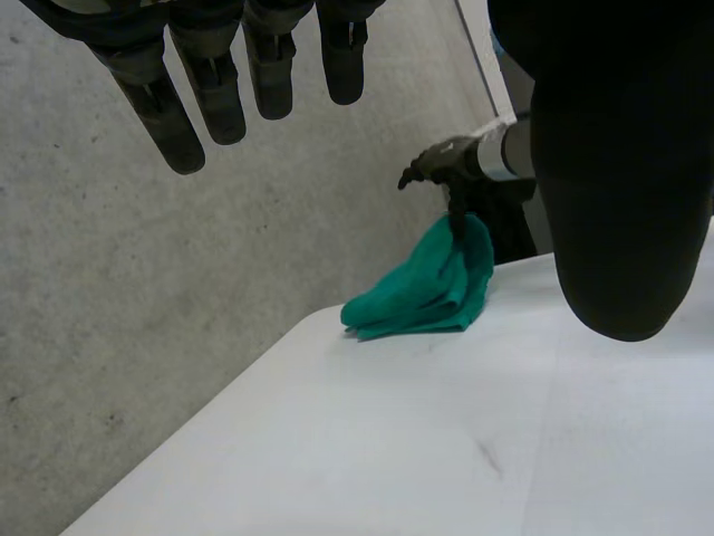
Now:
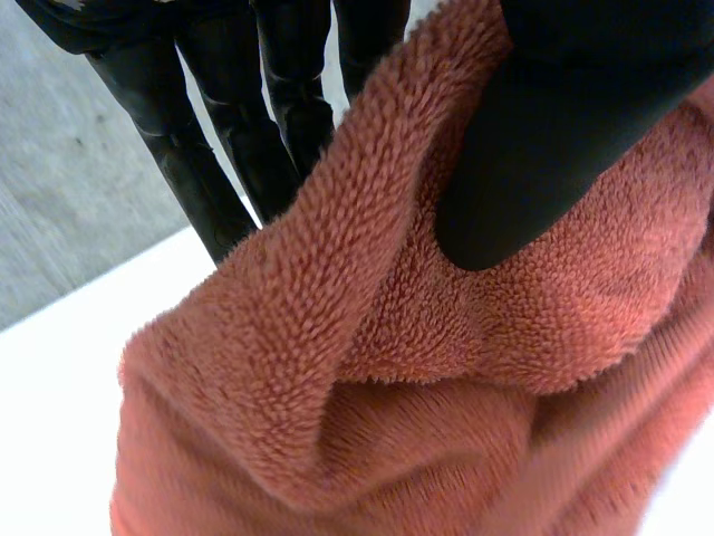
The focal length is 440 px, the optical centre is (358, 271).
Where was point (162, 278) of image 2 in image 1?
out of view
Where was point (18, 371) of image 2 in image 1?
out of view
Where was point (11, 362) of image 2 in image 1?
out of view
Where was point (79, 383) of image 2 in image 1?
out of view
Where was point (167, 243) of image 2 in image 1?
[89, 519]
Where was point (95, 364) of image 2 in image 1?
out of view
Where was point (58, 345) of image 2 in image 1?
out of view
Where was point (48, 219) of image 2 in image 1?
out of view
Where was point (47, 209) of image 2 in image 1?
out of view
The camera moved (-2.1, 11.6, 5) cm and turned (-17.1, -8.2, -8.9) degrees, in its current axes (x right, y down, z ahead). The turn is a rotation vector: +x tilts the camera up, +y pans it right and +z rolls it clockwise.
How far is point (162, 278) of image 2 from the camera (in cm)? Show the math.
Same point in image 1: out of view, so can't triangulate
Estimated depth: about 44.3 cm
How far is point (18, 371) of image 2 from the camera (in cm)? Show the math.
Same point in image 1: out of view, so can't triangulate
Estimated depth: about 36.1 cm
